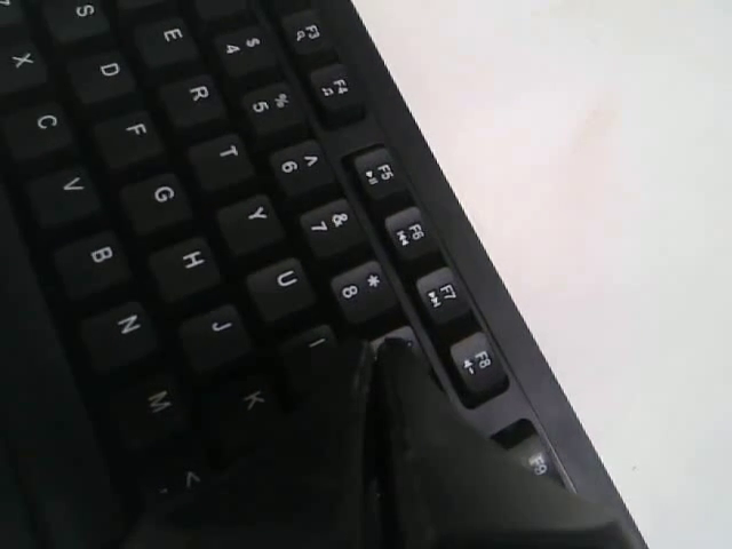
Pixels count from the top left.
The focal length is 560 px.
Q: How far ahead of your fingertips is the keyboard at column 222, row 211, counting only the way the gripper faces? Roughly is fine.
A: 4 centimetres more.
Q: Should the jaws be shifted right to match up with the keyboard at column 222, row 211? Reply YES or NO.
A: NO.
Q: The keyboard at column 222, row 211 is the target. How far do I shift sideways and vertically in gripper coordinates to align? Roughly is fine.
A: You'd move 4 centimetres left and 3 centimetres up.
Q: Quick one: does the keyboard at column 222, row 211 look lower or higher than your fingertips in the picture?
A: The keyboard at column 222, row 211 is higher in the picture.
